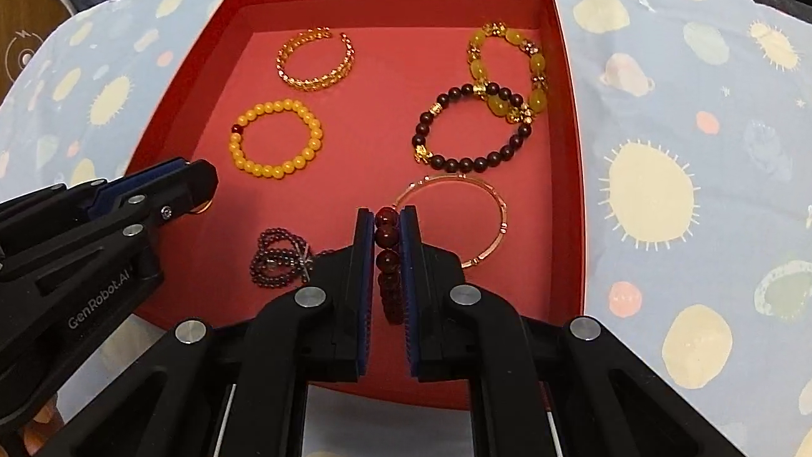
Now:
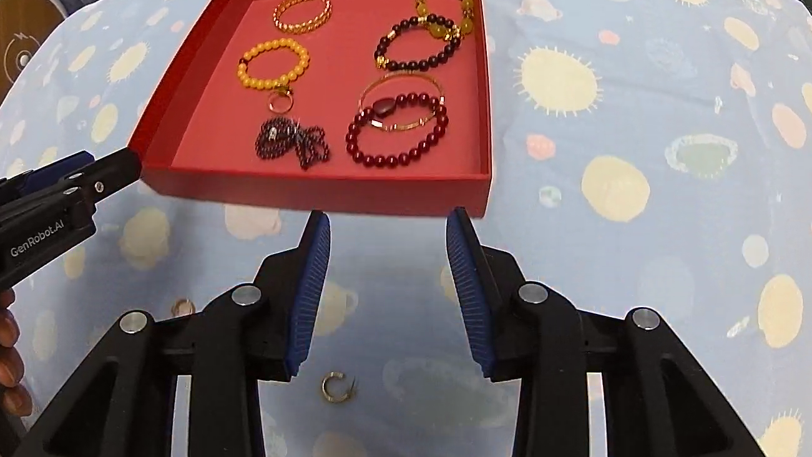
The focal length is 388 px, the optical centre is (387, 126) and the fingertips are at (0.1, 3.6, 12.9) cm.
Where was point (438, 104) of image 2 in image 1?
[499, 232]
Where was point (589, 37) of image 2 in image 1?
[686, 122]
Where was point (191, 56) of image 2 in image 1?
[177, 108]
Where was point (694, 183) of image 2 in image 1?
[775, 328]
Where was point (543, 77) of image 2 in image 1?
[634, 189]
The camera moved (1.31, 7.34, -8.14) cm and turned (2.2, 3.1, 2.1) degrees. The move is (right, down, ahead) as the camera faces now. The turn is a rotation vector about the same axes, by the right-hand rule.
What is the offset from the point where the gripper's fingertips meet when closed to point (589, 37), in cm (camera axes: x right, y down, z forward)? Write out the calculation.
In image 1: (686, 122)
Lens distortion: too large to triangulate
Depth: about 28.8 cm
Right of the camera: about 17.0 cm
Down from the camera: about -7.5 cm
Offset = (right, down, depth) - fingertips = (17.0, -7.5, 28.8) - (0.1, 3.6, 12.9) = (16.9, -11.1, 15.9) cm
Would closing now pinch that exact spot? no
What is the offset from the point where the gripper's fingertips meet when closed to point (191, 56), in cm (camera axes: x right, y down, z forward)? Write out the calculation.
In image 1: (177, 108)
Lens distortion: too large to triangulate
Depth: about 30.0 cm
Right of the camera: about -16.8 cm
Down from the camera: about -6.1 cm
Offset = (right, down, depth) - fingertips = (-16.8, -6.1, 30.0) - (0.1, 3.6, 12.9) = (-16.9, -9.7, 17.1) cm
Would closing now pinch that exact spot? no
